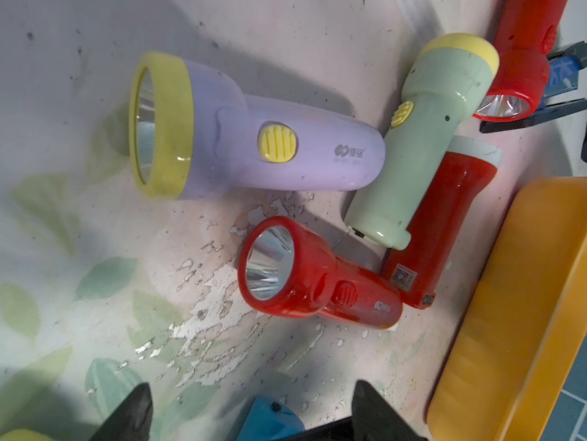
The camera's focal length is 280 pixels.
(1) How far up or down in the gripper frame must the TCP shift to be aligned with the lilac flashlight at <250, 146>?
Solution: 6.4 centimetres up.
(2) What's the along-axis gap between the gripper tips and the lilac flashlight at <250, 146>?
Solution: 4.3 centimetres.
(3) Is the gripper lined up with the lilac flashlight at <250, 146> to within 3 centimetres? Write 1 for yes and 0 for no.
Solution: 0
